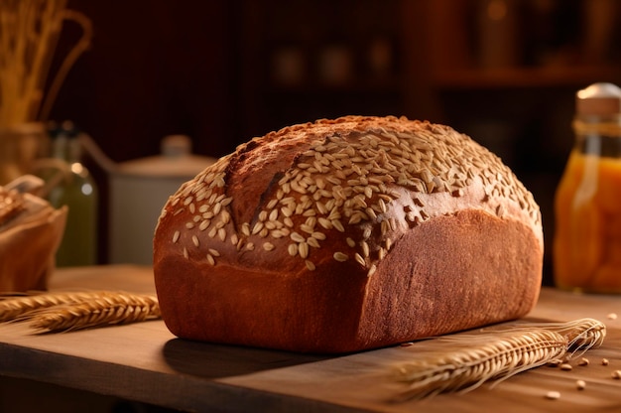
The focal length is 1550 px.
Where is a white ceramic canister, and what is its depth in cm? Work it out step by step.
Location: (147, 197)
Edge pixels: (109, 261), (183, 135)
Apparent span = √((183 - 109)² + (261 - 135)²) = 146 px
Real span ≈ 16.6 cm
Distance = focal length · real span / apparent span = 1550 · 16.6 / 146 = 176.2 cm
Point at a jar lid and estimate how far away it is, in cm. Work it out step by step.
Location: (169, 161)
Edge pixels: (117, 169), (214, 158)
Apparent span = √((214 - 117)² + (169 - 158)²) = 98 px
Real span ≈ 11.2 cm
Distance = focal length · real span / apparent span = 1550 · 11.2 / 98 = 177.1 cm
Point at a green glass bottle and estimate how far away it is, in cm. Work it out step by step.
Location: (75, 201)
Edge pixels: (66, 122), (81, 265)
Apparent span = √((81 - 66)² + (265 - 122)²) = 144 px
Real span ≈ 15.1 cm
Distance = focal length · real span / apparent span = 1550 · 15.1 / 144 = 162.5 cm
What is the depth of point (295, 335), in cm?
116.9
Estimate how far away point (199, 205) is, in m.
1.219
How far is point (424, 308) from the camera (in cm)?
121.4
